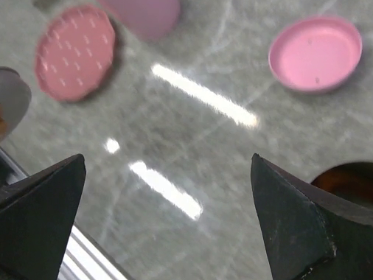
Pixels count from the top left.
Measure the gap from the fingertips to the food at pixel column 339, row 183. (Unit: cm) About 29.0 centimeters
